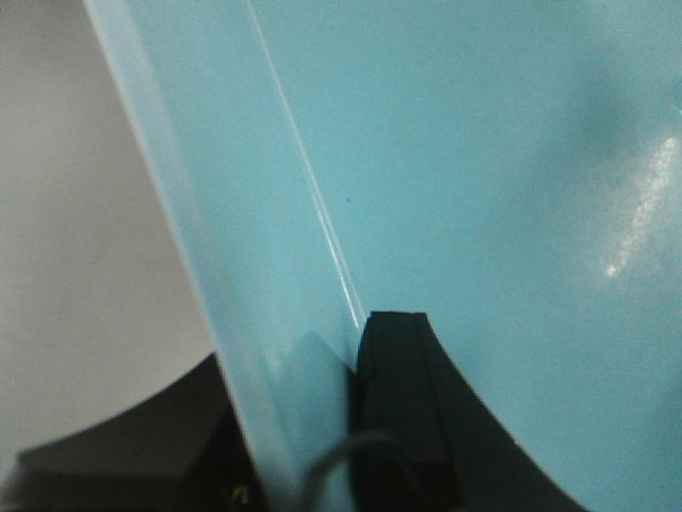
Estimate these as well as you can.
far object the spot at column 668, row 198 vs the spot at column 191, row 158: the spot at column 668, row 198
farthest of the spot at column 276, row 443 and the spot at column 415, row 293: the spot at column 415, row 293
3D dist the spot at column 504, row 107 to the spot at column 403, row 144: 3.3 centimetres
distance camera to the spot at column 504, row 107: 16.2 centimetres
the spot at column 515, row 66 depth from viewpoint: 16.3 centimetres
camera depth of the spot at column 403, row 144: 16.1 centimetres
